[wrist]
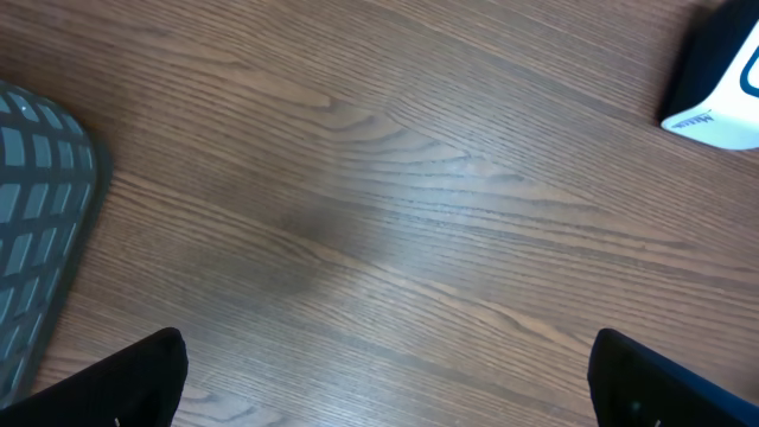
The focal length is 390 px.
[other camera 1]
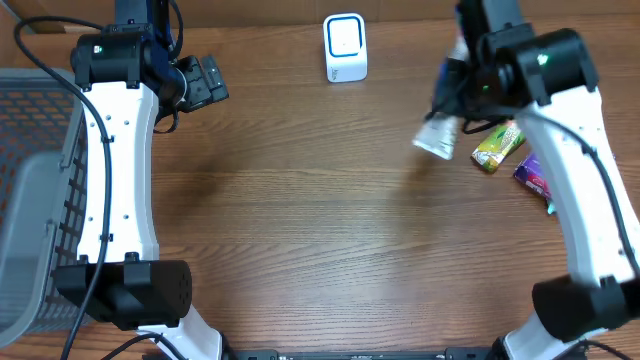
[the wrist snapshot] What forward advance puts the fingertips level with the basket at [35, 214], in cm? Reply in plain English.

About 13.8 cm along the axis.

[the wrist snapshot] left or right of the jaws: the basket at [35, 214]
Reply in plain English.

Left, as far as I can tell.

